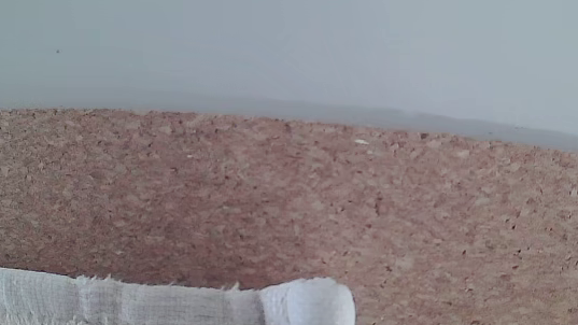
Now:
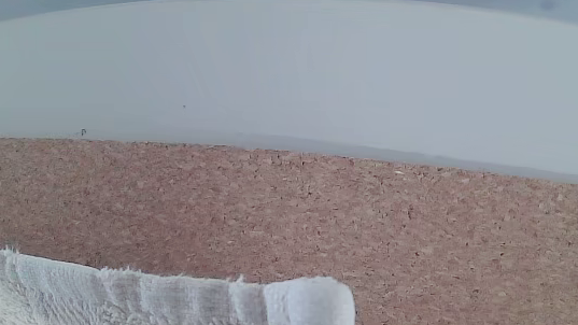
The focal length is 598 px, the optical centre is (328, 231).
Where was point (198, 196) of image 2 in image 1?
[76, 185]
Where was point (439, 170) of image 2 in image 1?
[423, 137]
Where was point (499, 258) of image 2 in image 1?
[511, 274]
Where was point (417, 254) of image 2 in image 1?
[388, 269]
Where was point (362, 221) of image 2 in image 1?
[305, 219]
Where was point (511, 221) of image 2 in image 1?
[531, 216]
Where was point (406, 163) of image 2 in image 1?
[372, 127]
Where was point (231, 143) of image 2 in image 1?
[119, 103]
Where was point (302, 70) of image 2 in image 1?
out of view
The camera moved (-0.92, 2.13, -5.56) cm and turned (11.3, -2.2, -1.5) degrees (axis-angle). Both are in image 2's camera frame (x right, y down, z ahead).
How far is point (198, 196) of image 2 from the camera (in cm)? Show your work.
In image 1: (76, 185)
Lens distortion: too large to triangulate
Depth by eye ≈ 16.6 cm
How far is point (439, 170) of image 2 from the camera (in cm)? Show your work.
In image 1: (423, 137)
Lens distortion: small
With the camera's turn undone = (423, 137) rotated by (-11.3, 2.2, 1.5) degrees = (446, 258)
Shift in y = 258 − 170 = 88 px
Pixels from centre = 258 − 231 = 27 px
Depth = (focal length × move down − pixels from centre × move ahead) ÷ shift = (598 × 2.13 − 27 × (-5.56)) ÷ 88 = (1273.74 − (-150.12)) ÷ 88 = 1423.86 ÷ 88 = 16.2 cm
